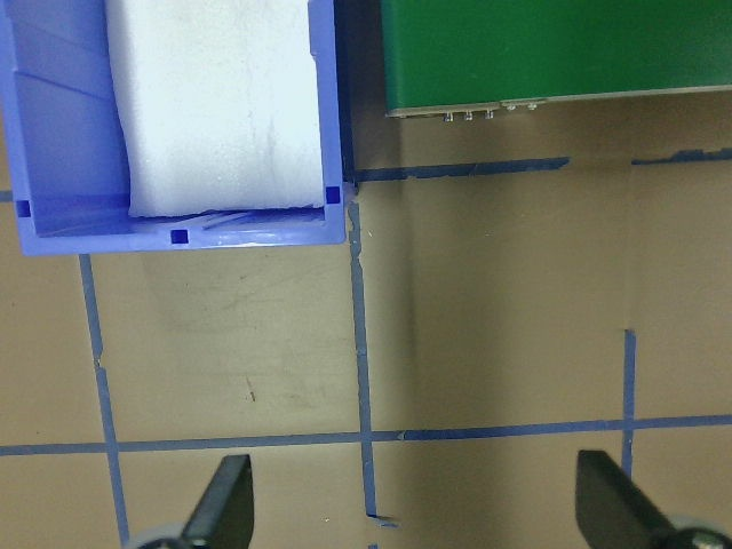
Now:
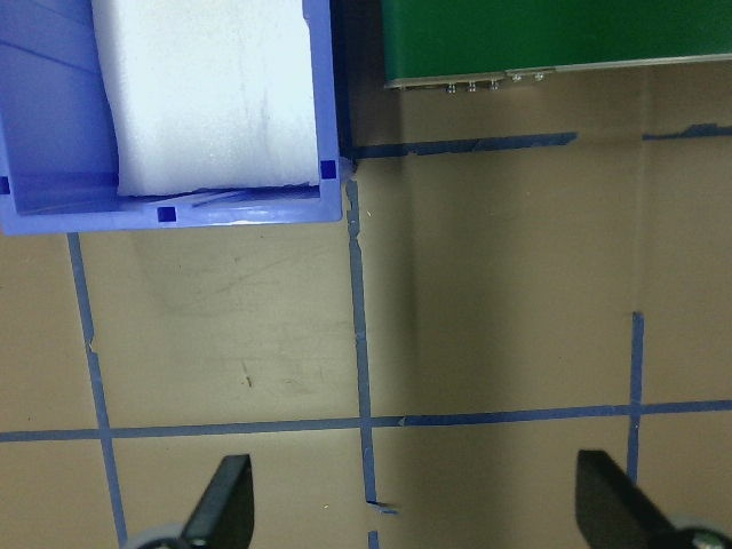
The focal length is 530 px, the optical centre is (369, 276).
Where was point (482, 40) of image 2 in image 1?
[477, 73]
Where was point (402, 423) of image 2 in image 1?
[401, 438]
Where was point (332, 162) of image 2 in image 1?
[336, 188]
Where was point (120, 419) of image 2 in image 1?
[126, 433]
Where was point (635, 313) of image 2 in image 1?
[627, 331]
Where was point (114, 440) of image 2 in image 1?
[120, 454]
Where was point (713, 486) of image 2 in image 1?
[705, 500]
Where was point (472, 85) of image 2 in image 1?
[469, 114]
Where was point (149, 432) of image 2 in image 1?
[154, 446]
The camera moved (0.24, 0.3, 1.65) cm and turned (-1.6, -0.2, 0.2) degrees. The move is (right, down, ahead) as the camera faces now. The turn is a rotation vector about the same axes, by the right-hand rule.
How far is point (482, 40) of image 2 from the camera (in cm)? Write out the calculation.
In image 1: (477, 73)
Lens distortion: small
Corrected for the turn = (477, 73) rotated by (1.6, 0.2, -0.2) degrees = (479, 55)
Shift in y = 55 - 40 = 15 px
Pixels from centre = 55 - 276 = -221 px
Depth = (focal length × move down - pixels from centre × move ahead) / shift = (530 × 0.3 - (-221) × 1.65) / 15 = (159 - (-364.65)) / 15 = 523.65 / 15 = 34.9 cm
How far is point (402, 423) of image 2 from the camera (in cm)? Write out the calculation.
In image 1: (401, 438)
Lens distortion: small
Corrected for the turn = (401, 438) rotated by (1.6, 0.2, -0.2) degrees = (403, 422)
Shift in x = 403 - 402 = 1 px, too small to triangulate
Depth ≈ 48.3 cm
